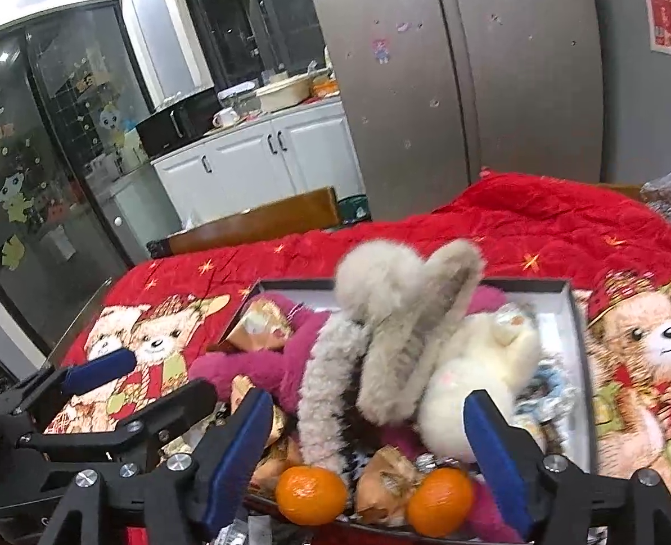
Using depth, how far is the white plush toy near (x=463, y=378) from the magenta plush near (x=256, y=361)? Tell me briefly.
Roughly 13.9 centimeters.

Do you think the spot at pixel (x=411, y=91) or the white plush toy near (x=463, y=378) is closer to the camera? Answer in a sentence.
The white plush toy near (x=463, y=378) is nearer the lens.

Which of these is closer to the viewer: the spot at pixel (x=346, y=480) or the dark shallow box near (x=579, y=338)? Tell me briefly.
The spot at pixel (x=346, y=480), it seems.

